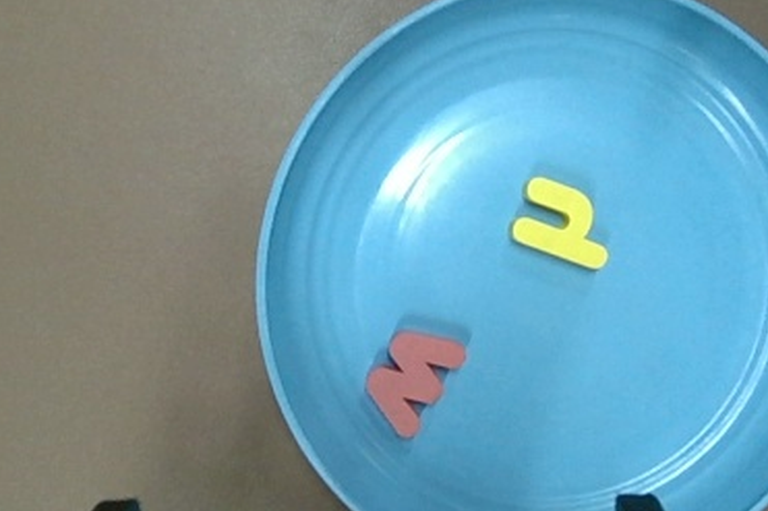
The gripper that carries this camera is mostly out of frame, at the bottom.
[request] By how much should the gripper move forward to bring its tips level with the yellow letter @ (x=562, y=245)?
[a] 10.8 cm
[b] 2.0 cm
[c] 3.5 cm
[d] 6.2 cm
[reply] [a]
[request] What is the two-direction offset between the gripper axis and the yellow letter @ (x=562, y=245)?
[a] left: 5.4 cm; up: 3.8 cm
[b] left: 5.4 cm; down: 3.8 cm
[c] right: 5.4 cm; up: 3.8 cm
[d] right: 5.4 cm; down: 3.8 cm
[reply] [c]
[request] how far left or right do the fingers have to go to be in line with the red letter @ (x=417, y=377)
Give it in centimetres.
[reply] right: 0.6 cm
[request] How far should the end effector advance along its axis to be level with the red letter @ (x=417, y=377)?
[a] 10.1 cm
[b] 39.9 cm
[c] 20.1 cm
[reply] [a]
